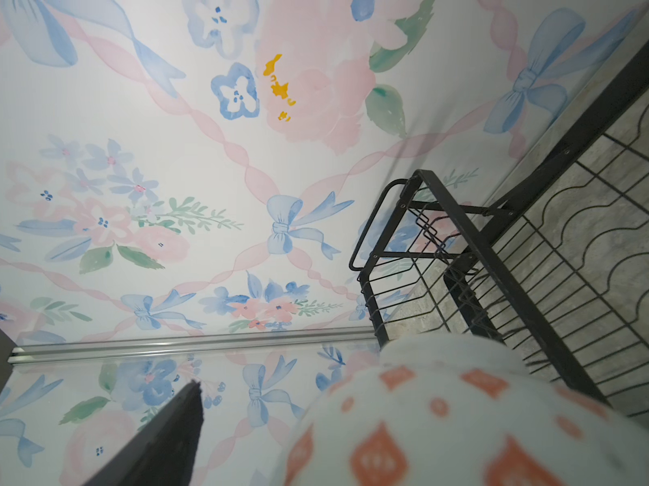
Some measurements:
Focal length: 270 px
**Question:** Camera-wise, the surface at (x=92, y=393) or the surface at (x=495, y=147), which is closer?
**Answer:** the surface at (x=495, y=147)

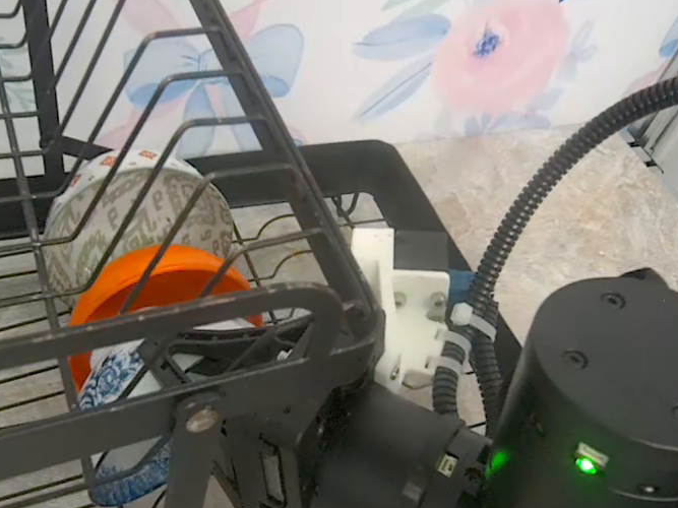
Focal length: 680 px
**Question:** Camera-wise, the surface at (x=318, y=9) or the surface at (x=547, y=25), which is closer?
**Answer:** the surface at (x=318, y=9)

